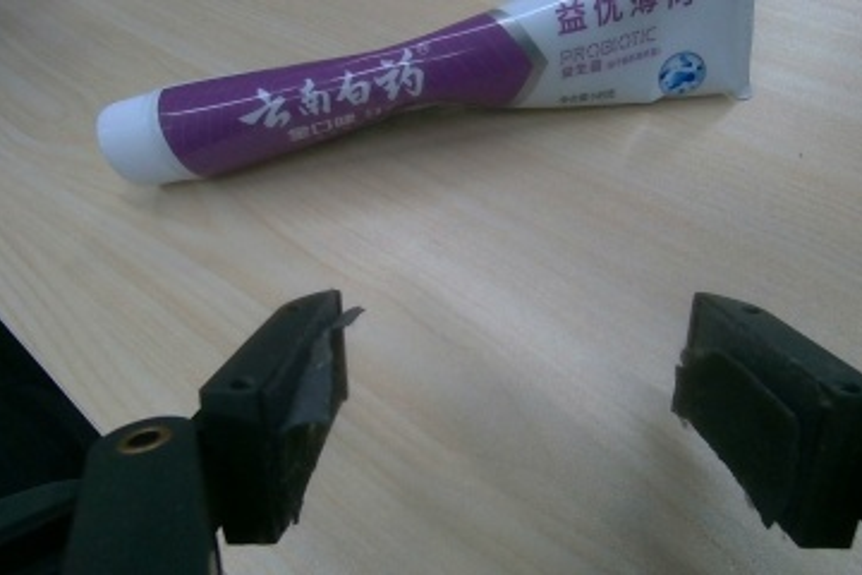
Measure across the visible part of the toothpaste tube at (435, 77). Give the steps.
Real size ≈ 19.2 cm
Edge pixels: (99, 127), (751, 31)
Size in the image = √((751 − 99)² + (127 − 31)²) = 659 px
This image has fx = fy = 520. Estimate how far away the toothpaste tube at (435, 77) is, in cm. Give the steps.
Distance = focal length × real size / size in the image = 520 × 19.2 / 659 = 15.2 cm
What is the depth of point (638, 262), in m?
0.14
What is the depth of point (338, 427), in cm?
13.2
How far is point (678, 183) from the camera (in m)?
0.15
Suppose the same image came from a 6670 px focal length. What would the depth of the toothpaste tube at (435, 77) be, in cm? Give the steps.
Distance = focal length × real size / size in the image = 6670 × 19.2 / 659 = 194.3 cm
